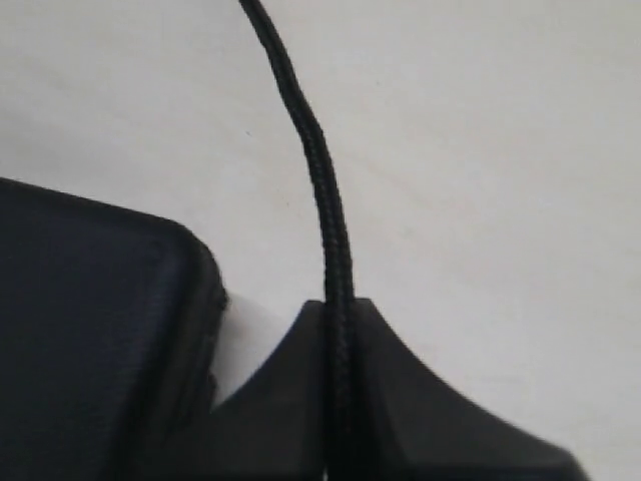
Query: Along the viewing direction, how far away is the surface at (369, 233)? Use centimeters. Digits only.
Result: 20.7
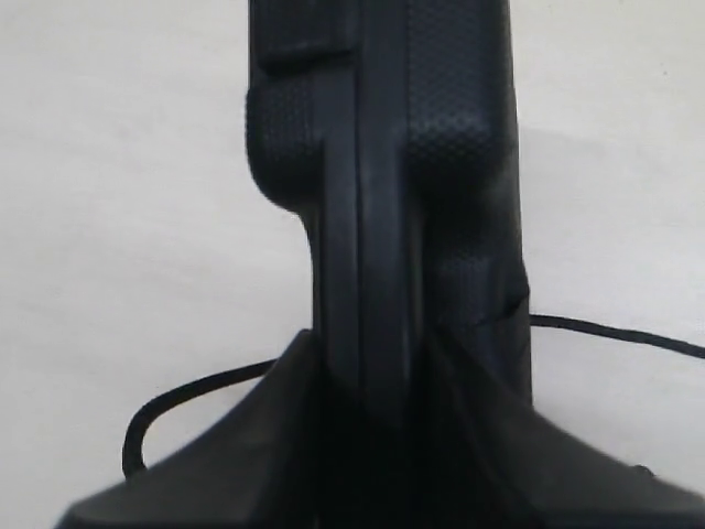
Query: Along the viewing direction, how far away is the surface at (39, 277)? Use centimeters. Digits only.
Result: 35.9
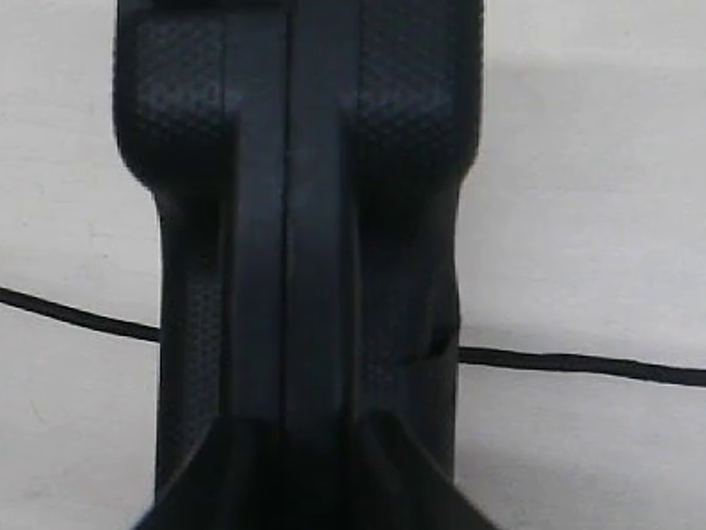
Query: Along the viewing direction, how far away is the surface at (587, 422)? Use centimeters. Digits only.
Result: 31.0
